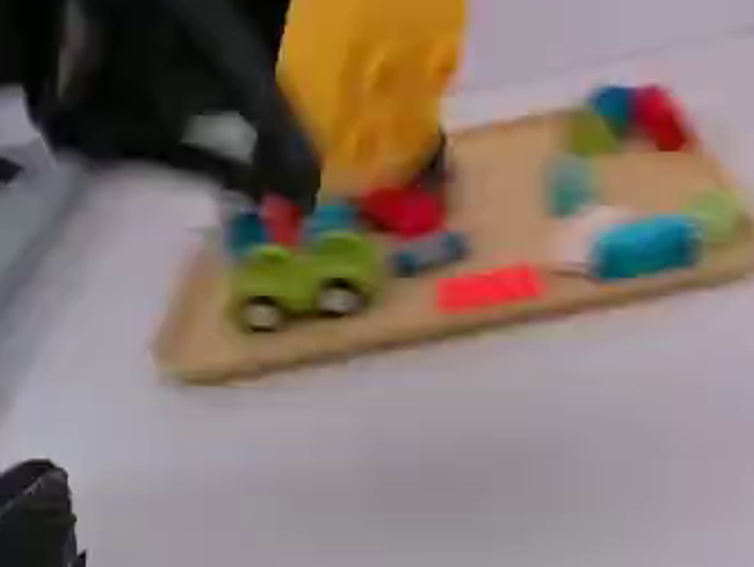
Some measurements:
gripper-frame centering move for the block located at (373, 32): 2.5 cm left / 2.3 cm up.
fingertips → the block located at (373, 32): 10.3 cm.
